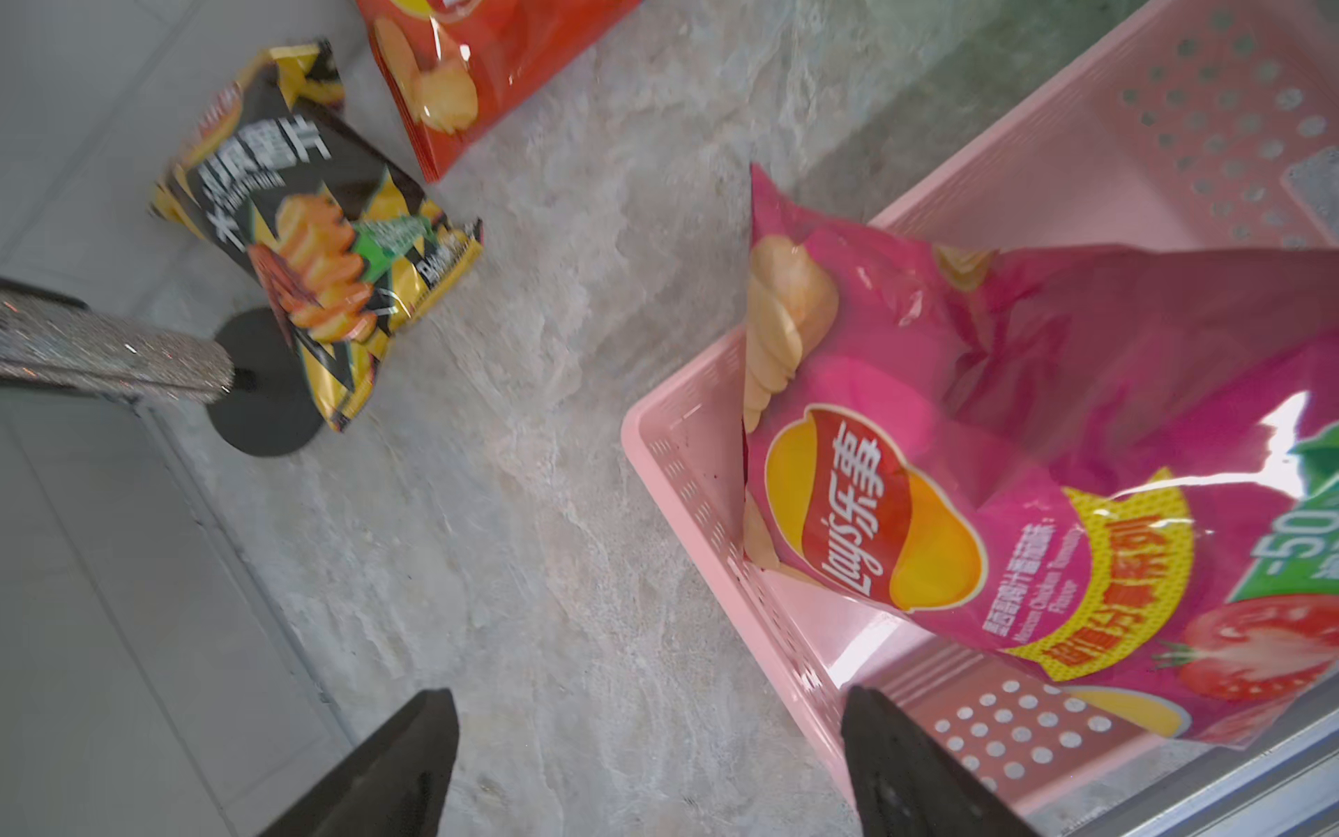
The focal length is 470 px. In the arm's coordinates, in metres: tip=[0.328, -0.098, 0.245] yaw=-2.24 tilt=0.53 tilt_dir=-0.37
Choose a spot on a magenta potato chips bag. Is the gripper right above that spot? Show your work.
Magenta potato chips bag: pixel (1016, 472)
Spot straight below the gripper: (704, 550)
Gap right in the image ≈ 0.103 m
Gap up in the image ≈ 0.041 m
Image right, in the arm's axes = (cos(yaw), sin(yaw)) = (cos(-2.24), sin(-2.24)) = (-0.620, -0.784)
Image up, in the arm's axes = (-sin(yaw), cos(yaw)) = (0.784, -0.620)
Move = gap right × image right + gap up × image up = 0.103 × (-0.620, -0.784) + 0.041 × (0.784, -0.620) = (-0.032, -0.106) m
Goal = tip + move = (0.328, -0.098) + (-0.032, -0.106) = (0.296, -0.204) m
Length of the move = √((-0.032)² + (-0.106)²) = 0.111 m
Lined up (within 0.02 m)? 0.111 ≥ 0.02, so no
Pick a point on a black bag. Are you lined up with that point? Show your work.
Black bag: pixel (303, 230)
Spot straight below the gripper: (704, 550)
Gap right in the image ≈ -0.238 m
Gap up in the image ≈ 0.174 m
Image right, in the arm's axes = (cos(yaw), sin(yaw)) = (cos(-2.24), sin(-2.24)) = (-0.620, -0.784)
Image up, in the arm's axes = (-sin(yaw), cos(yaw)) = (0.784, -0.620)
Move = gap right × image right + gap up × image up = -0.238 × (-0.620, -0.784) + 0.174 × (0.784, -0.620) = (0.284, 0.079) m
Goal = tip + move = (0.328, -0.098) + (0.284, 0.079) = (0.612, -0.019) m
Length of the move = √(0.284² + 0.079²) = 0.295 m
Lined up (within 0.02 m)? 0.295 ≥ 0.02, so no
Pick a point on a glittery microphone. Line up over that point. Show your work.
Glittery microphone: pixel (109, 354)
Spot straight below the gripper: (704, 550)
Gap right in the image ≈ -0.304 m
Gap up in the image ≈ 0.097 m
Image right, in the arm's axes = (cos(yaw), sin(yaw)) = (cos(-2.24), sin(-2.24)) = (-0.620, -0.784)
Image up, in the arm's axes = (-sin(yaw), cos(yaw)) = (0.784, -0.620)
Move = gap right × image right + gap up × image up = -0.304 × (-0.620, -0.784) + 0.097 × (0.784, -0.620) = (0.265, 0.178) m
Goal = tip + move = (0.328, -0.098) + (0.265, 0.178) = (0.593, 0.080) m
Length of the move = √(0.265² + 0.178²) = 0.319 m
Already lined up (within 0.02 m)? 0.319 ≥ 0.02, so no
